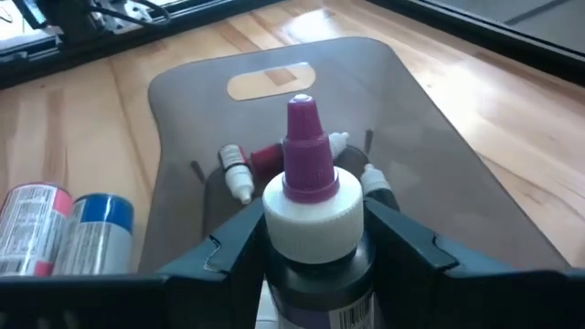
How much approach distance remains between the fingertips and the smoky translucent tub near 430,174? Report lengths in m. 0.095 m
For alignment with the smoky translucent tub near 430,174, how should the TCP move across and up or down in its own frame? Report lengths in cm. 8.5 cm to the right and 2.3 cm down
